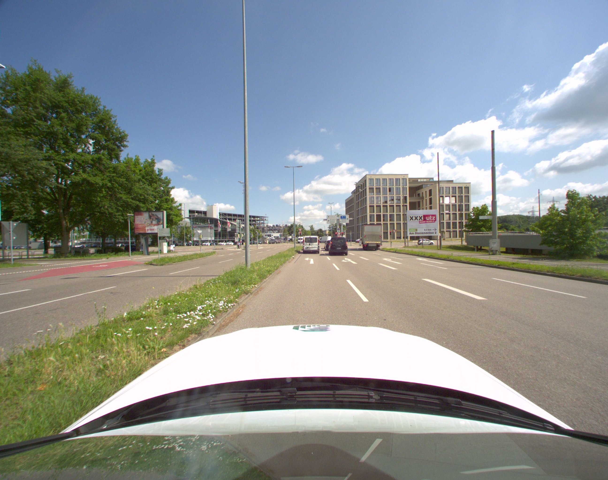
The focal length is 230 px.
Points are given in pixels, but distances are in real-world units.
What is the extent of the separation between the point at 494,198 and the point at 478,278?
1319 centimetres

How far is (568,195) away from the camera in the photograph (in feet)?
46.2

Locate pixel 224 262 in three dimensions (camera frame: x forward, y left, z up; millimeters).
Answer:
(17585, 6470, -1804)

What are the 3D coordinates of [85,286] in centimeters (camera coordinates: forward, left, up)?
(882, 863, -183)

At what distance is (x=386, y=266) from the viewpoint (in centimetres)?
1295

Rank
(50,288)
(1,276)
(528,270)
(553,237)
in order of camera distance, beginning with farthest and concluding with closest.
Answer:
(553,237)
(1,276)
(528,270)
(50,288)

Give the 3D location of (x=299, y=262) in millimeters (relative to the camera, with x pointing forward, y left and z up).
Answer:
(15706, 587, -1614)

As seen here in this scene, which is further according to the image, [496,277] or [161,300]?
[496,277]

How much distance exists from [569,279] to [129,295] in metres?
15.0

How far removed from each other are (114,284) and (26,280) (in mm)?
7202

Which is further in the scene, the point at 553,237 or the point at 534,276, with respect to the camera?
the point at 553,237

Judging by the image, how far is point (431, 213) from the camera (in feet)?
121

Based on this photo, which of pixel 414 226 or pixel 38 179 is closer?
pixel 38 179

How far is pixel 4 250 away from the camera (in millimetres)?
24022

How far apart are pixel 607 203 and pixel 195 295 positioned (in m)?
122

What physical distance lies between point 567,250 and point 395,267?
11.4m

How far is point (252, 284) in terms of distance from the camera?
6.87 metres

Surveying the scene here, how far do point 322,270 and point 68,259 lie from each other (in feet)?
88.0

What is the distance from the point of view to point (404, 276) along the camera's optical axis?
9.15 meters

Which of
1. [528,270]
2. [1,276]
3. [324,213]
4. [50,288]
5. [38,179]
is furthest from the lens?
[324,213]

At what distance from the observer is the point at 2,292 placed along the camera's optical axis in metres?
8.31

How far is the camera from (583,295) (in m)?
5.96

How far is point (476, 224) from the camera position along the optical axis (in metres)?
42.7
